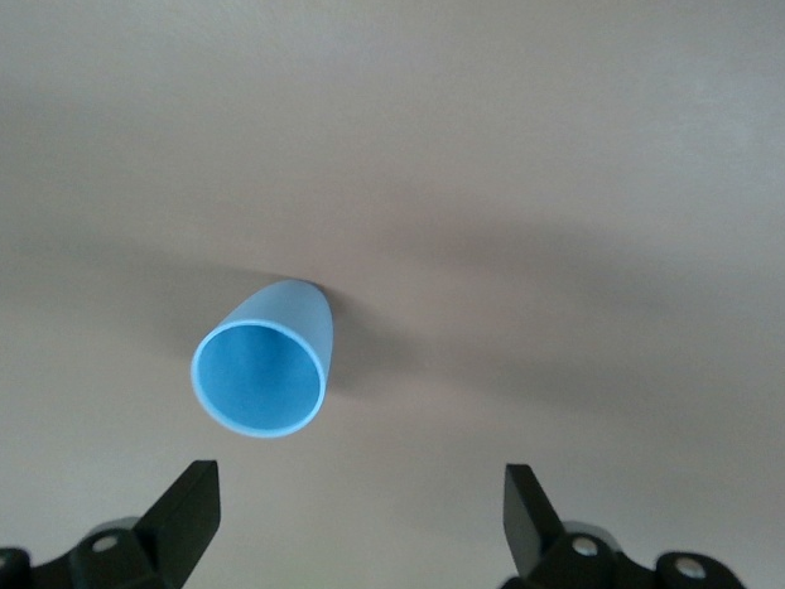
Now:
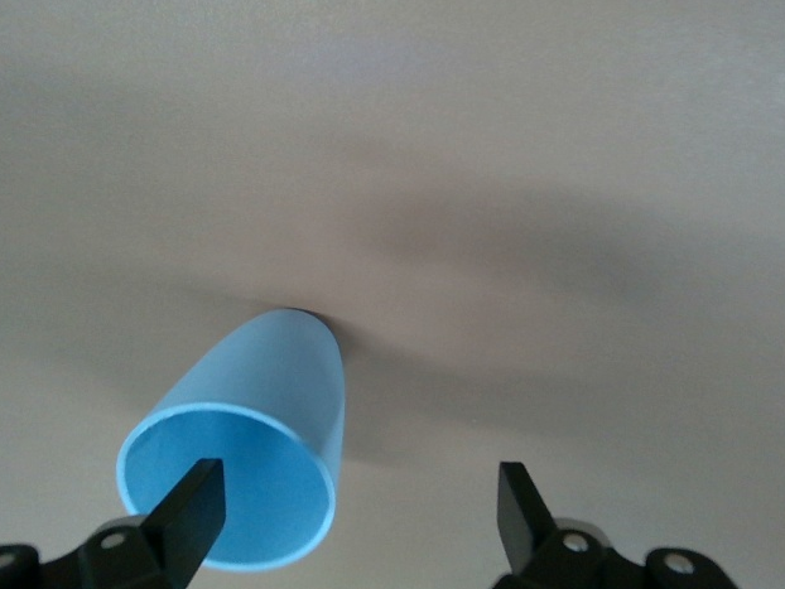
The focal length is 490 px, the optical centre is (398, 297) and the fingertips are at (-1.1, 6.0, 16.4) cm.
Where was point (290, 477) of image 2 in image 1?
[299, 376]
